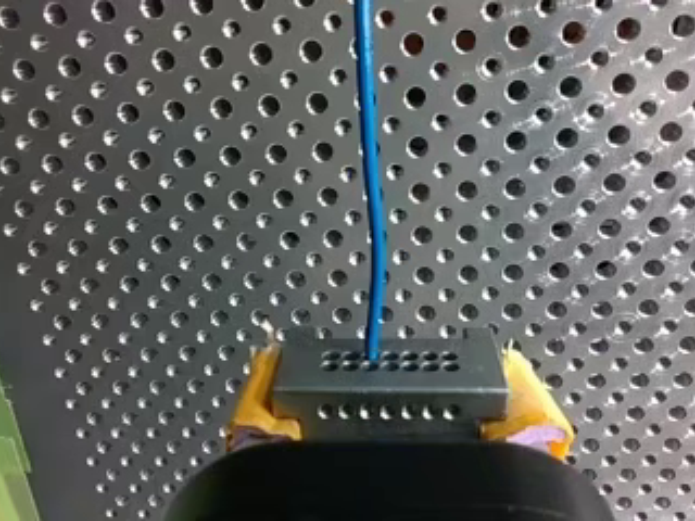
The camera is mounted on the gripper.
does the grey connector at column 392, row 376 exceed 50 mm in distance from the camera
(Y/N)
Y
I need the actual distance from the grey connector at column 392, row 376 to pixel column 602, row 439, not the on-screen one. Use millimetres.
The distance is about 254 mm.
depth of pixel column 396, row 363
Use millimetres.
Somewhere near 119 mm.
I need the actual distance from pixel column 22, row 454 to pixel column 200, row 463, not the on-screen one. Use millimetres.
roughly 102 mm
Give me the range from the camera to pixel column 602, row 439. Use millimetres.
Depth: 326 mm.
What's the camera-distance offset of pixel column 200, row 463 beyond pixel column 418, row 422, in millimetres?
Pixel column 200, row 463 is farther by 253 mm.
